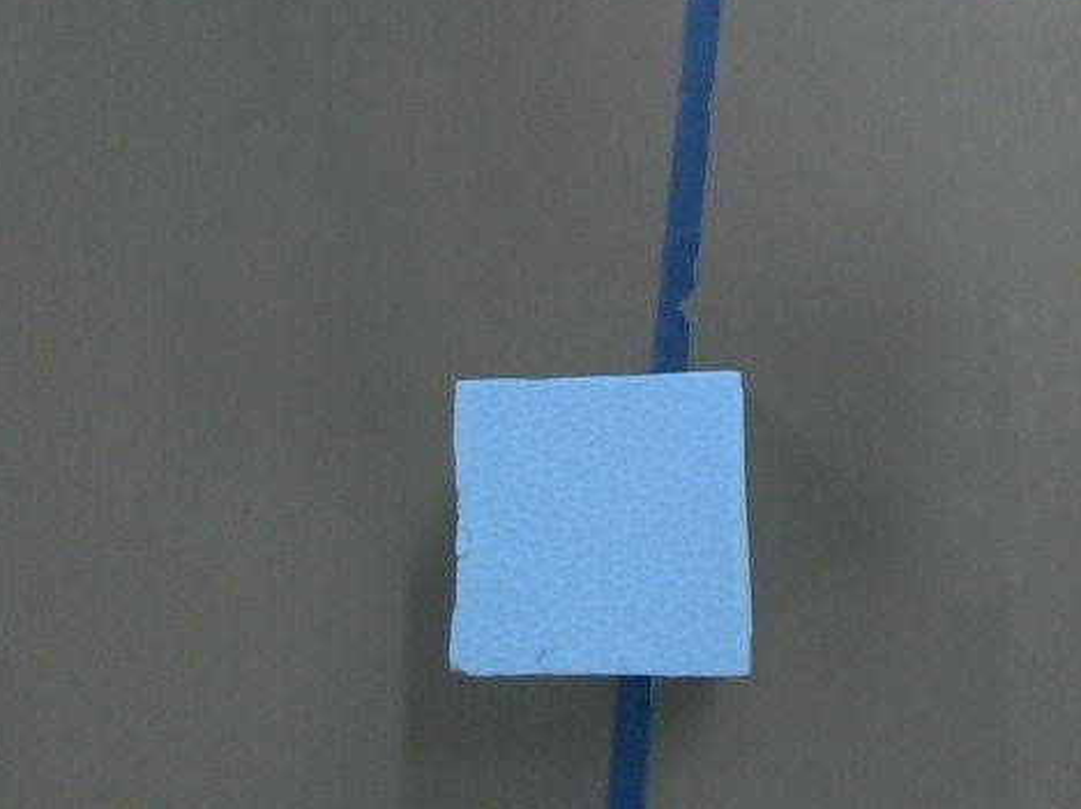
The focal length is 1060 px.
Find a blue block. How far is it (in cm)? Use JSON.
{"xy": [602, 524], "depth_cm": 23.1}
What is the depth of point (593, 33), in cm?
29.9
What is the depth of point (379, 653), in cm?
27.7
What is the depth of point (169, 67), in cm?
30.4
